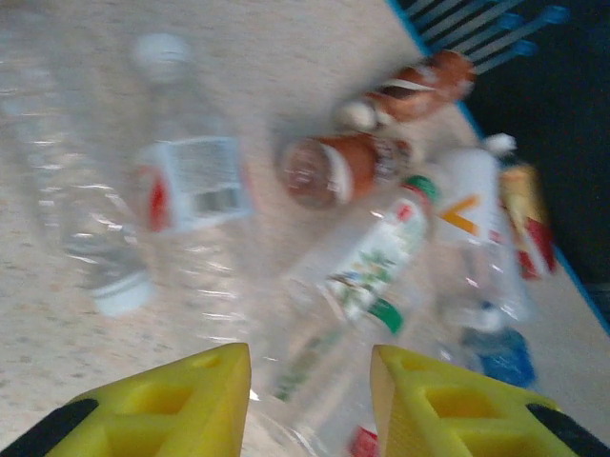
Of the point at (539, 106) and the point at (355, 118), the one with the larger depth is the point at (539, 106).
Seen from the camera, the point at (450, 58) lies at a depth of 38 cm.
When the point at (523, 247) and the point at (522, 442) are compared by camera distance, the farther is the point at (523, 247).
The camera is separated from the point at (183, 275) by 26 cm.
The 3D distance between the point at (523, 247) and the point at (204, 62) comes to 41 cm.
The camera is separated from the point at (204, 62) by 28 cm.
